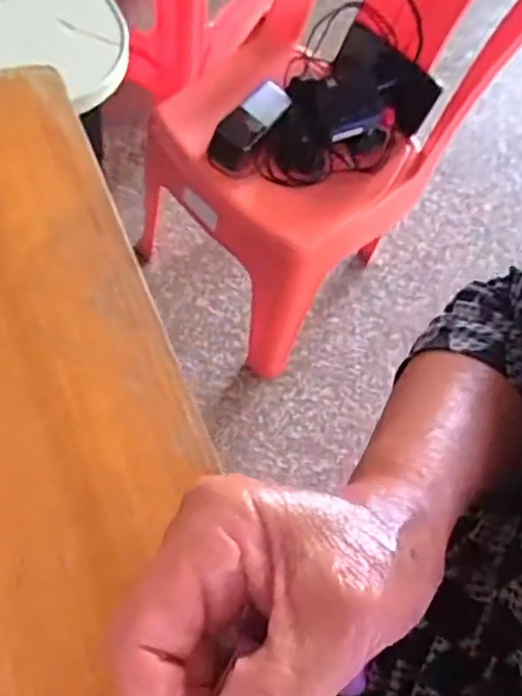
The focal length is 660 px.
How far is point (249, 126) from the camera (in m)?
0.864
